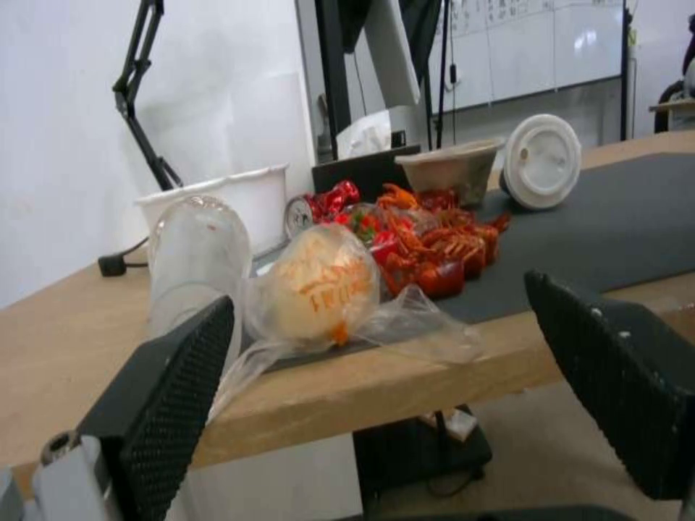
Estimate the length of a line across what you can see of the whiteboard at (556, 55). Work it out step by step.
Real span ≈ 131.6 cm
Edges: (447, 55), (621, 55)
Apparent span = 621 - 447 = 174 px
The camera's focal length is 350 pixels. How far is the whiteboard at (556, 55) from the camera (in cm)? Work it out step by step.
Distance = focal length * real span / apparent span = 350 * 131.6 / 174 = 264.7 cm
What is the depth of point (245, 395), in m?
0.216
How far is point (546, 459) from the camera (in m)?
1.146
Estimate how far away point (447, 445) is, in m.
1.153
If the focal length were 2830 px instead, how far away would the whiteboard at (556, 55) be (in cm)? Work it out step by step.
Distance = focal length * real span / apparent span = 2830 * 131.6 / 174 = 2140.4 cm
